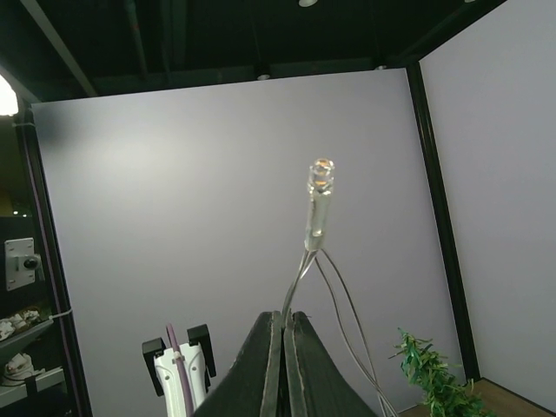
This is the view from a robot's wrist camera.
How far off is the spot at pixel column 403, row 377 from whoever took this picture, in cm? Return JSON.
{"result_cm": 96.5}
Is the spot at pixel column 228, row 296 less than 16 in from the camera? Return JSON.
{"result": false}
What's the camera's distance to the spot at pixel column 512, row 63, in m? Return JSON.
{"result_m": 0.749}
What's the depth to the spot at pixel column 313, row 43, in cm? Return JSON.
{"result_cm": 336.5}
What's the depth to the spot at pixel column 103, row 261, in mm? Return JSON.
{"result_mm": 769}
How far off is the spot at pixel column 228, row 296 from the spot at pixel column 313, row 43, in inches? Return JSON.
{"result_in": 125.2}
